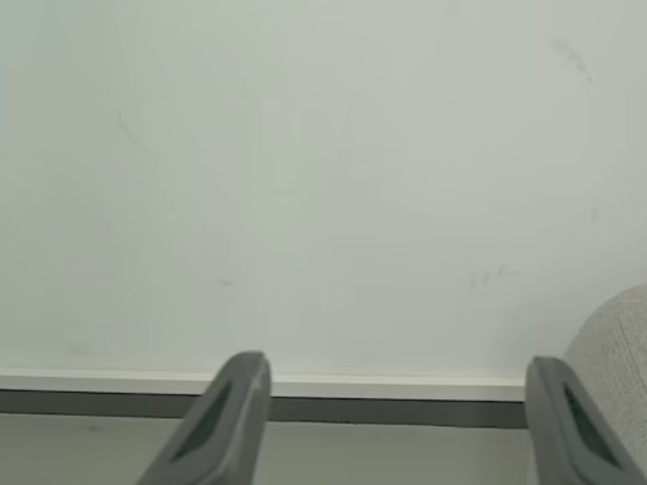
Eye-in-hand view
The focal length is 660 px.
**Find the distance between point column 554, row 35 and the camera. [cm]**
58 centimetres.

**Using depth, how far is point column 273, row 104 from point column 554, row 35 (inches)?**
10 inches.

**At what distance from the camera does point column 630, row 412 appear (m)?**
0.32 metres.

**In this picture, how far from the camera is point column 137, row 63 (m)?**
0.66 metres.

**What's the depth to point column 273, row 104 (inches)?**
26 inches.

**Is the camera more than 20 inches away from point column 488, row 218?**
Yes.

